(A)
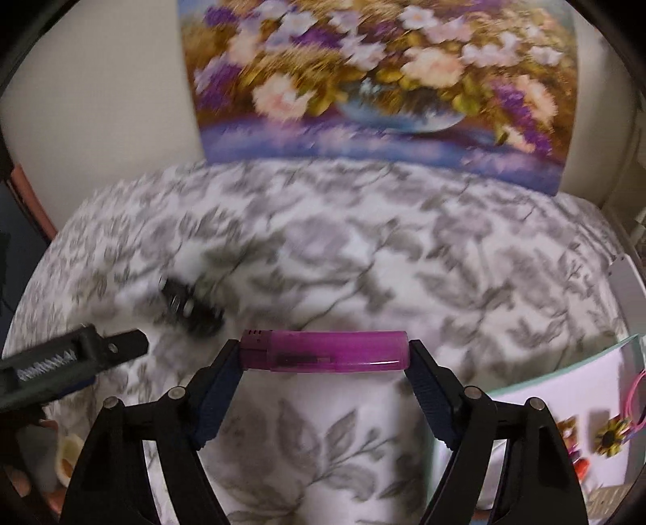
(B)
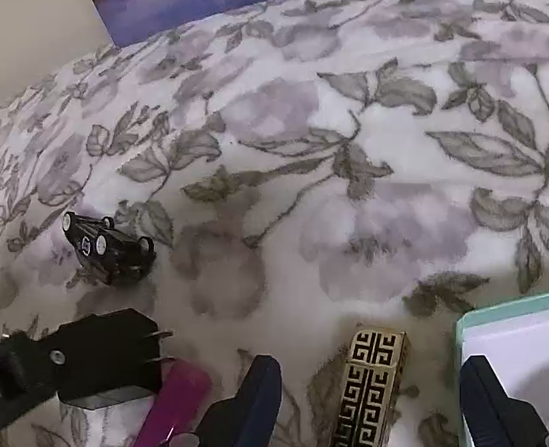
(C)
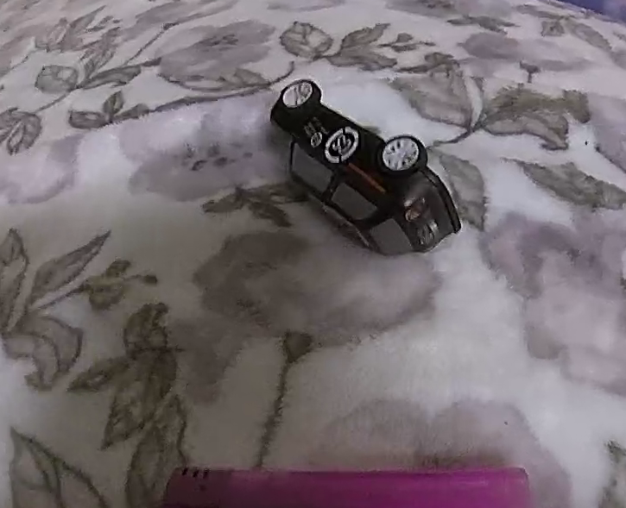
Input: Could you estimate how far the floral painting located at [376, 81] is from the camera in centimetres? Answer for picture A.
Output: About 22.9 cm from the camera.
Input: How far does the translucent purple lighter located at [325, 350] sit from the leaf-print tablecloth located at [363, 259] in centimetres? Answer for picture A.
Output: ~11.8 cm
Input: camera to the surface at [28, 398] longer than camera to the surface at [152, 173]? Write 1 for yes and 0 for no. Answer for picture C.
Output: 0
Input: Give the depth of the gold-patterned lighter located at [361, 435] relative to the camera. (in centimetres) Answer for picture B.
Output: 12.9 cm from the camera.
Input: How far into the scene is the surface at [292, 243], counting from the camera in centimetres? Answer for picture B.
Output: The surface at [292, 243] sits about 19.5 cm away.
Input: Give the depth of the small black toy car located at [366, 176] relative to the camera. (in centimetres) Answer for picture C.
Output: About 14.1 cm from the camera.
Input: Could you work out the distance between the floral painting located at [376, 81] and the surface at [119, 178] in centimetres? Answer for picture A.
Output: Around 62.7 cm.
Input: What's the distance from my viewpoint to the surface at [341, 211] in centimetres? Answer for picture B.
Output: It's about 19.3 cm away.
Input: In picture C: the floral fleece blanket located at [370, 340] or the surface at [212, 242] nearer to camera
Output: Closer: the floral fleece blanket located at [370, 340]
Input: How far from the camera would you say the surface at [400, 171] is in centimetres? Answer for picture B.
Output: Approximately 19.3 cm.
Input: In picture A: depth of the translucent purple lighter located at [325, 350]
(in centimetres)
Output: About 10.7 cm.
